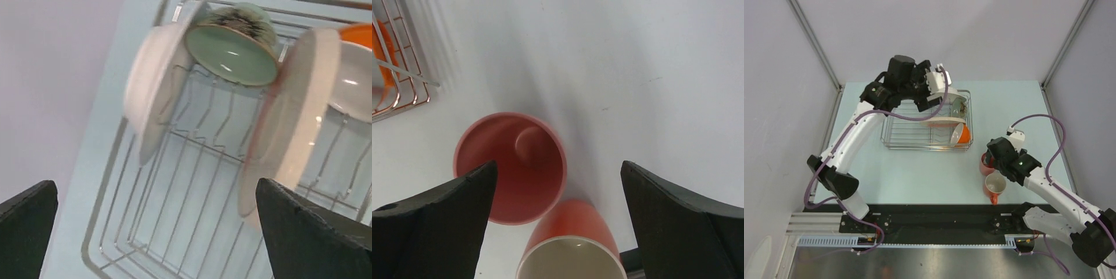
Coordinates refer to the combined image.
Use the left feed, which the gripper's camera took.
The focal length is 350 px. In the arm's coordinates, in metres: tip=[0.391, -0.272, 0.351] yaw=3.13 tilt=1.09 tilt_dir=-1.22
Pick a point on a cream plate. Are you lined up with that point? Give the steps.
Cream plate: at (289, 120)
Going straight down, the gripper lands at: (310, 181)
Gap right in the picture ~ 0.019 m, after correcting for the viewing angle (in raw pixels, the point is left of the landing spot)
Gap up in the picture ~ 0.050 m
Picture right, in the arm's axes = (cos(yaw), sin(yaw)) = (cos(3.13), sin(3.13)) = (-1.000, 0.012)
Picture up, in the arm's axes = (-sin(yaw), cos(yaw)) = (-0.012, -1.000)
Move = gap right * picture right + gap up * picture up = 0.019 * (-1.000, 0.012) + 0.050 * (-0.012, -1.000) = (-0.020, -0.050) m
Target = tip + move = (0.391, -0.272) + (-0.020, -0.050) = (0.371, -0.322) m
Distance to move = sqrt((-0.020)**2 + (-0.050)**2) = 0.054 m
Lined up (within 0.02 m)? 0.054 >= 0.02, so no
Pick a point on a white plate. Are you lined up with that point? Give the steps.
White plate: at (150, 90)
Going straight down, the gripper lands at: (310, 181)
Gap right in the picture ~ -0.106 m
Gap up in the picture ~ 0.090 m
Picture right, in the arm's axes = (cos(yaw), sin(yaw)) = (cos(3.13), sin(3.13)) = (-1.000, 0.012)
Picture up, in the arm's axes = (-sin(yaw), cos(yaw)) = (-0.012, -1.000)
Move = gap right * picture right + gap up * picture up = -0.106 * (-1.000, 0.012) + 0.090 * (-0.012, -1.000) = (0.105, -0.091) m
Target = tip + move = (0.391, -0.272) + (0.105, -0.091) = (0.496, -0.363) m
Distance to move = sqrt(0.105**2 + (-0.091)**2) = 0.139 m
Lined up (within 0.02 m)? 0.139 >= 0.02, so no
